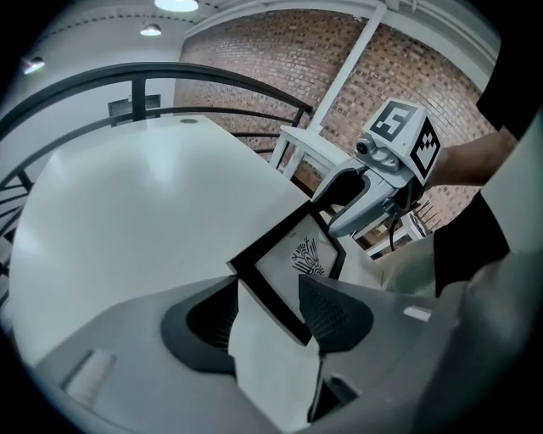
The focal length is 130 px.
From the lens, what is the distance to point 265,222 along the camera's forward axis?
19.6 cm

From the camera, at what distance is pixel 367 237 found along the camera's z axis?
4.645ft

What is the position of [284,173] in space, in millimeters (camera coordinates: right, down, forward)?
(194, -540, 1634)

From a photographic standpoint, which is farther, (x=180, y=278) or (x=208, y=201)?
(x=208, y=201)

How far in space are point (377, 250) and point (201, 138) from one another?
137.8 centimetres

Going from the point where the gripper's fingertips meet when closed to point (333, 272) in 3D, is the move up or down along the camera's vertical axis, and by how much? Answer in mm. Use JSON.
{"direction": "down", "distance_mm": 33}

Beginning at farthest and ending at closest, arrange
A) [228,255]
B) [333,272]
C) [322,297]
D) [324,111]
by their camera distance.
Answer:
[324,111] > [333,272] > [228,255] > [322,297]

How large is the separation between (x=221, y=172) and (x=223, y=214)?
0.336 ft

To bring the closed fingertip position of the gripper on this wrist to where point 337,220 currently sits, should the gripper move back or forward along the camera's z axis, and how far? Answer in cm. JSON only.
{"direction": "forward", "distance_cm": 2.9}

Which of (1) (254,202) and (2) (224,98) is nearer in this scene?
(1) (254,202)

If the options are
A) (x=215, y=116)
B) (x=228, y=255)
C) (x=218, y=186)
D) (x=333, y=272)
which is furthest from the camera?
(x=215, y=116)

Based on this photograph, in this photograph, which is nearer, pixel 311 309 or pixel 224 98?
pixel 311 309

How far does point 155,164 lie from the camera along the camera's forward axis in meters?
0.189

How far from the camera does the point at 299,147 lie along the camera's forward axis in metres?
0.761

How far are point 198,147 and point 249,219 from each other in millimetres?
233

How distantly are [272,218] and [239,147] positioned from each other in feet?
0.782

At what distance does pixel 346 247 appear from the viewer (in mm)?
223

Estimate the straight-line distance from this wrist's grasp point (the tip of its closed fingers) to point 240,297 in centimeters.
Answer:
5.1

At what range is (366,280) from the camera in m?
0.187

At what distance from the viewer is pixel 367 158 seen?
0.134m

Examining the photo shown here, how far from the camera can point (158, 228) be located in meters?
0.129

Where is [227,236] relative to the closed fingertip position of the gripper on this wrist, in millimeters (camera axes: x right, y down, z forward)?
(-63, -25, 50)

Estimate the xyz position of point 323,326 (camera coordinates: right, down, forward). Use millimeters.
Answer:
(34, 71, 61)

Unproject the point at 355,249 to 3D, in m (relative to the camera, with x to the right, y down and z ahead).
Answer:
(0.174, 0.072, 0.226)

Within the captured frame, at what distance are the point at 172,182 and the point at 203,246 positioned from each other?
5.03 inches

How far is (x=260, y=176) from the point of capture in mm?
268

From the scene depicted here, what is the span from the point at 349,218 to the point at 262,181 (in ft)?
0.597
